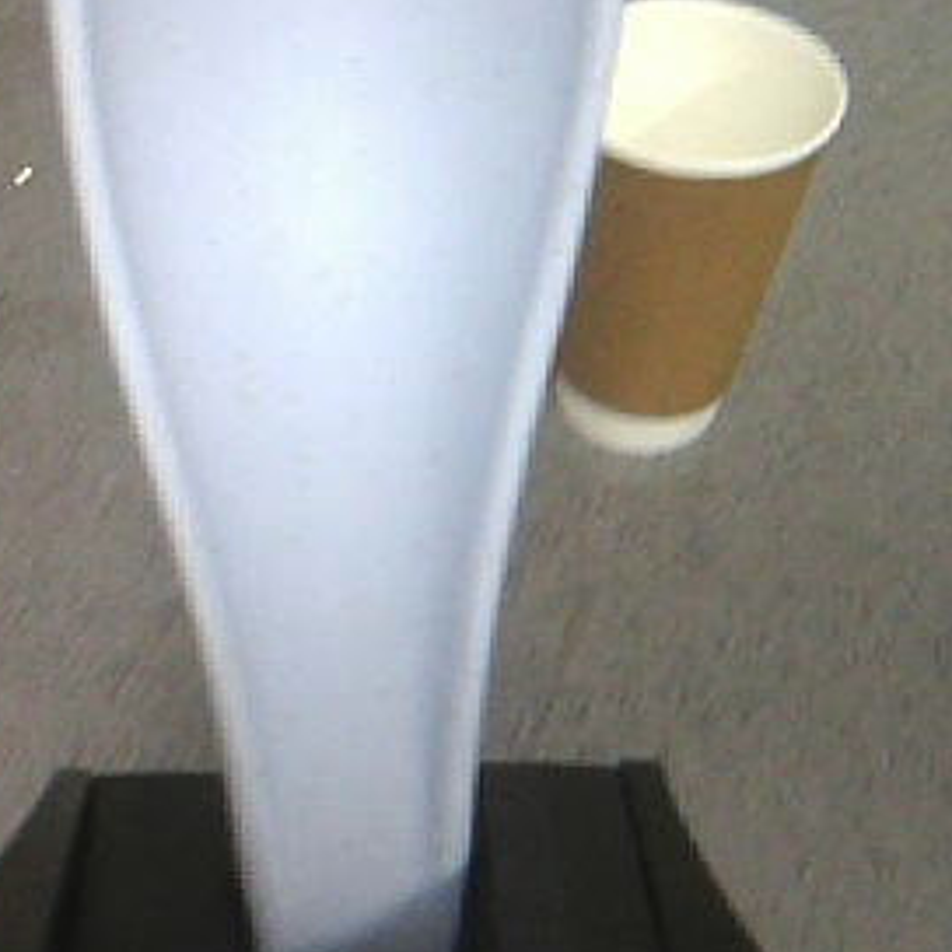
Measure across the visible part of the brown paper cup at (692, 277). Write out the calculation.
Physical span ≈ 14.5 cm
Opposite edges: (660, 450), (744, 7)
Span in the image = sqrt((744 - 660)^2 + (450 - 7)^2) = 451 px
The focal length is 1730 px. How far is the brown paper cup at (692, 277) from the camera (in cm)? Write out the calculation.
Depth = focal length * physical span / span in the image = 1730 * 14.5 / 451 = 55.6 cm
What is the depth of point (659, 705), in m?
0.514
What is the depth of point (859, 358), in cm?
62.2
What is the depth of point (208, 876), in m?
0.103
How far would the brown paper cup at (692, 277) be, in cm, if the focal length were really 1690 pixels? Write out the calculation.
Depth = focal length * physical span / span in the image = 1690 * 14.5 / 451 = 54.3 cm
